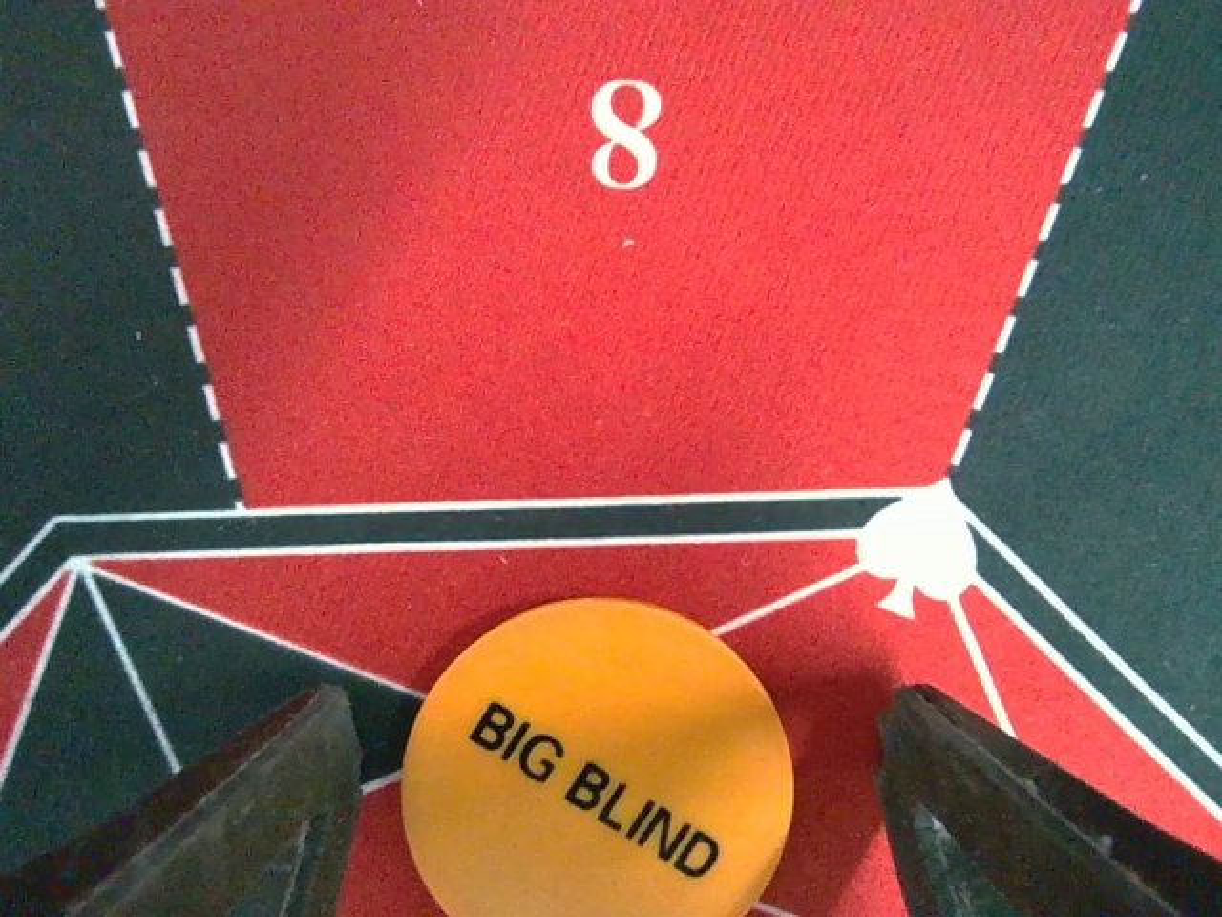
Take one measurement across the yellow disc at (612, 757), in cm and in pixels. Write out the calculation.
Real size ~ 4.6 cm
Edges: (405, 757), (789, 757)
Apparent size = 789 - 405 = 384 px
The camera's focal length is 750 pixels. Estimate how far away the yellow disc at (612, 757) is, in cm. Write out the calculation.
Depth = focal length * real size / apparent size = 750 * 4.6 / 384 = 9.0 cm
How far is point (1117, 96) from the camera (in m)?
0.094
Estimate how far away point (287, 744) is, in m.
0.080
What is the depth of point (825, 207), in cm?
9.4
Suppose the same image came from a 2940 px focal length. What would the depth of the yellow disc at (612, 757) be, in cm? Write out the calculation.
Depth = focal length * real size / apparent size = 2940 * 4.6 / 384 = 35.2 cm
